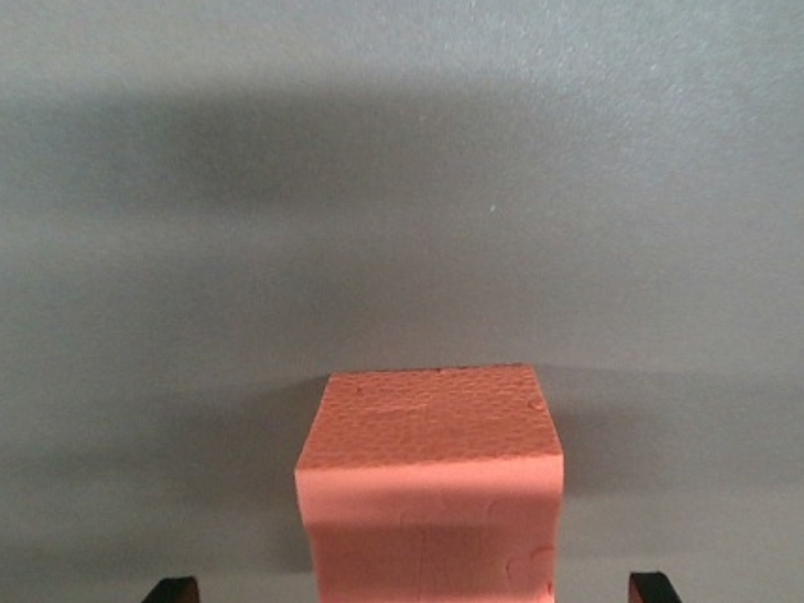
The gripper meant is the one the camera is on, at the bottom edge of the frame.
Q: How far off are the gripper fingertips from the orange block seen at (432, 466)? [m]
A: 0.029 m
